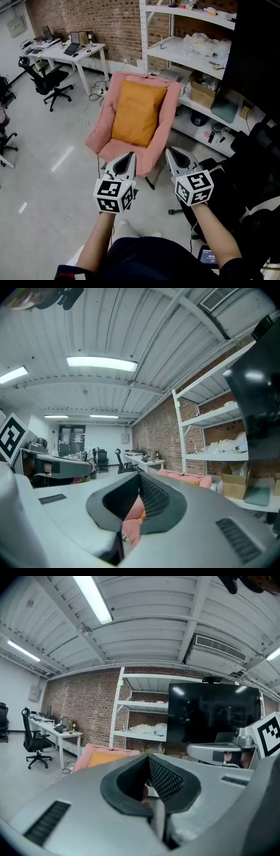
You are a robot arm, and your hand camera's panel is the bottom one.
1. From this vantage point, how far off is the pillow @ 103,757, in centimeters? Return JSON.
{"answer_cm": 75.8}
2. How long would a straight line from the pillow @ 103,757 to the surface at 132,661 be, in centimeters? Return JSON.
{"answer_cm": 201.9}
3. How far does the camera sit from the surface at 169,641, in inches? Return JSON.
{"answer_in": 53.5}
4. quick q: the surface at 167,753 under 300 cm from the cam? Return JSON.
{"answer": true}
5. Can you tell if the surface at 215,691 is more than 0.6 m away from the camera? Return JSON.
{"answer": true}
